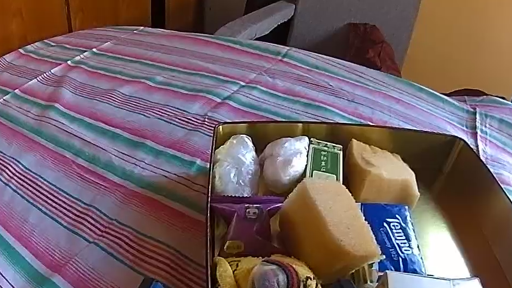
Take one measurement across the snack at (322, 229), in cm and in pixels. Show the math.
Real span: about 5.6 cm
Endpoints: (286, 250), (359, 210)
Span in the image = sqrt((359 - 286)^2 + (250 - 210)^2) = 83 px
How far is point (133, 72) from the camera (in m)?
0.45
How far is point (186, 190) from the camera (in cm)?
28.9
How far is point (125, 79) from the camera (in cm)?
43.1
